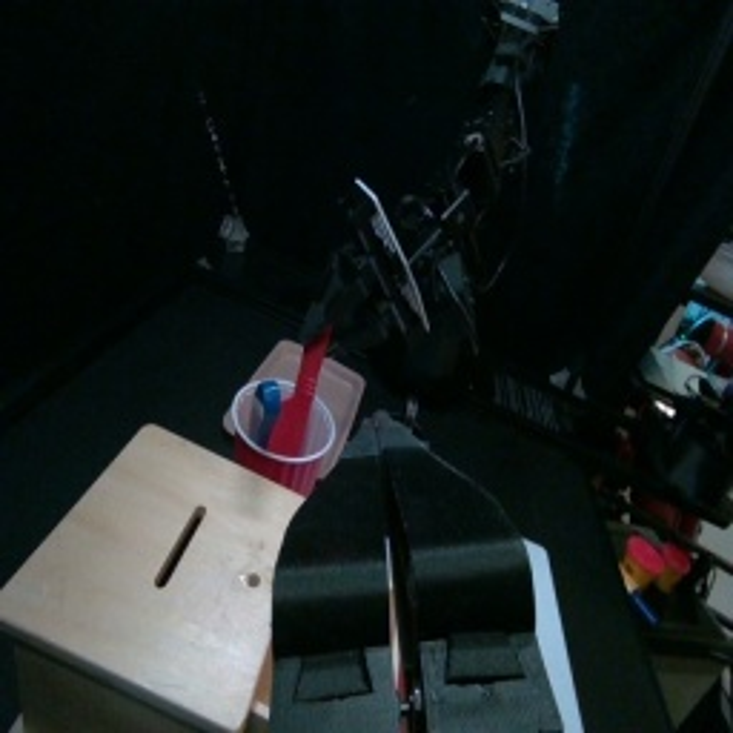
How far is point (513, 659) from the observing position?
0.073m

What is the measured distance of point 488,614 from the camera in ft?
0.239

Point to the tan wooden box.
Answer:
(158, 562)

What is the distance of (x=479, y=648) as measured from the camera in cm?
7.3

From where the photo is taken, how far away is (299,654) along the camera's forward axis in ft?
0.235
